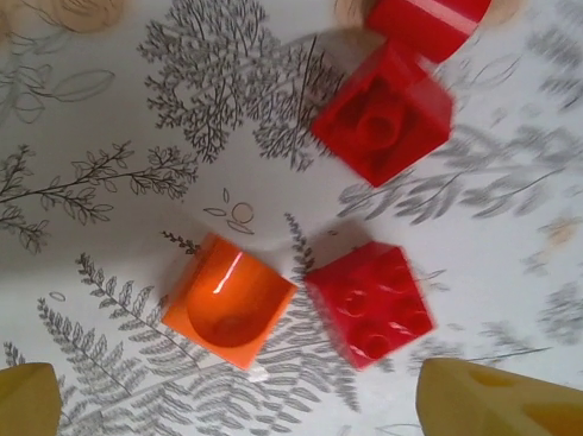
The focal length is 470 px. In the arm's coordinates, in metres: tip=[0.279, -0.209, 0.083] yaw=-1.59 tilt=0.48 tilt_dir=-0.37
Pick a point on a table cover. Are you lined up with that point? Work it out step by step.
Table cover: pixel (24, 105)
Spot straight below the gripper: (208, 322)
Error right in the picture ≈ -0.057 m
Error up in the picture ≈ 0.071 m
Picture right, in the arm's axes = (cos(yaw), sin(yaw)) = (cos(-1.59), sin(-1.59)) = (-0.019, -1.000)
Picture up, in the arm's axes = (-sin(yaw), cos(yaw)) = (1.000, -0.019)
Move = error right × picture right + error up × picture up = -0.057 × (-0.019, -1.000) + 0.071 × (1.000, -0.019) = (0.072, 0.056) m
Target = tip + move = (0.279, -0.209) + (0.072, 0.056) = (0.351, -0.153) m
Distance to move = √(0.072² + 0.056²) = 0.091 m
Lined up (within 0.02 m)? 0.091 ≥ 0.02, so no
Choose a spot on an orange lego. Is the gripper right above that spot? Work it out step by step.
Orange lego: pixel (229, 303)
Spot straight below the gripper: (208, 322)
Error right in the picture ≈ 0.007 m
Error up in the picture ≈ 0.005 m
Picture right, in the arm's axes = (cos(yaw), sin(yaw)) = (cos(-1.59), sin(-1.59)) = (-0.019, -1.000)
Picture up, in the arm's axes = (-sin(yaw), cos(yaw)) = (1.000, -0.019)
Move = error right × picture right + error up × picture up = 0.007 × (-0.019, -1.000) + 0.005 × (1.000, -0.019) = (0.005, -0.007) m
Target = tip + move = (0.279, -0.209) + (0.005, -0.007) = (0.284, -0.216) m
Distance to move = √(0.005² + (-0.007)²) = 0.009 m
Lined up (within 0.02 m)? 0.009 < 0.02, so yes
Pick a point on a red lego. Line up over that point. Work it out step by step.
Red lego: pixel (370, 302)
Spot straight below the gripper: (208, 322)
Error right in the picture ≈ 0.052 m
Error up in the picture ≈ 0.005 m
Picture right, in the arm's axes = (cos(yaw), sin(yaw)) = (cos(-1.59), sin(-1.59)) = (-0.019, -1.000)
Picture up, in the arm's axes = (-sin(yaw), cos(yaw)) = (1.000, -0.019)
Move = error right × picture right + error up × picture up = 0.052 × (-0.019, -1.000) + 0.005 × (1.000, -0.019) = (0.004, -0.052) m
Target = tip + move = (0.279, -0.209) + (0.004, -0.052) = (0.283, -0.261) m
Distance to move = √(0.004² + (-0.052)²) = 0.052 m
Already lined up (within 0.02 m)? 0.052 ≥ 0.02, so no
